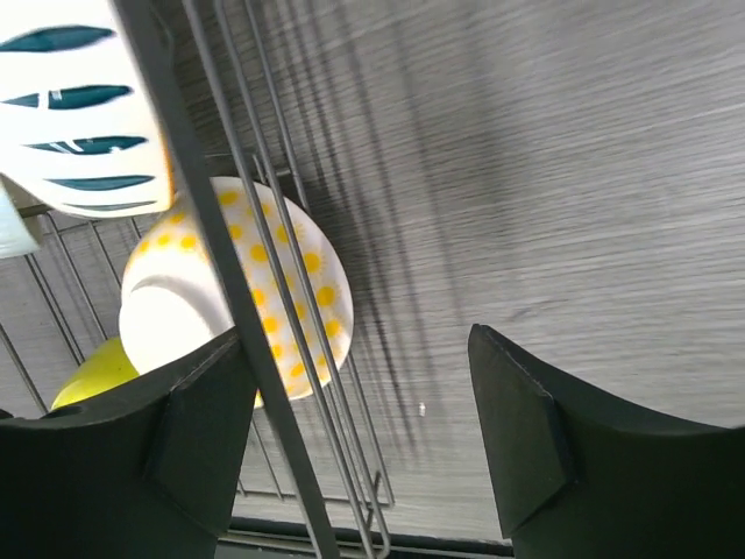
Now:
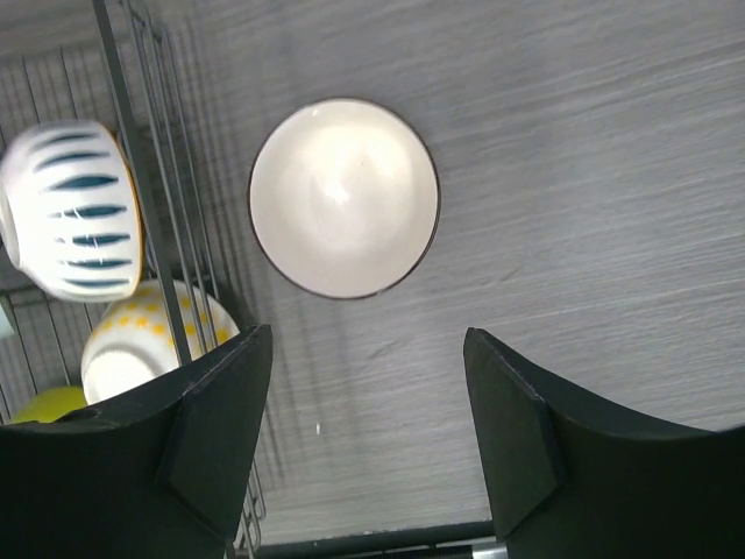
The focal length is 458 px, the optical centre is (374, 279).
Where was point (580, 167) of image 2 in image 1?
out of view
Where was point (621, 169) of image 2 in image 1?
out of view
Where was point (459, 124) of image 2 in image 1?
out of view
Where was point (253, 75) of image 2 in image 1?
out of view
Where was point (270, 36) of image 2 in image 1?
out of view
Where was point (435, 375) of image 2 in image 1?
[612, 358]
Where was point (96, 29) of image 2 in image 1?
out of view
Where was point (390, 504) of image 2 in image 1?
hidden
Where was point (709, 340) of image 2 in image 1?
out of view
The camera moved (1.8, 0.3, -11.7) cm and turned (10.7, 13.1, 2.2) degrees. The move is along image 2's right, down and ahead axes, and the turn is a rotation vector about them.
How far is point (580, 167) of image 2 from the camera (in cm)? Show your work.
In image 1: out of view, so can't triangulate
Depth by eye ~ 29.7 cm
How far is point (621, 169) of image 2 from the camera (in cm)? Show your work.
In image 1: out of view, so can't triangulate
Depth by eye ~ 29.4 cm
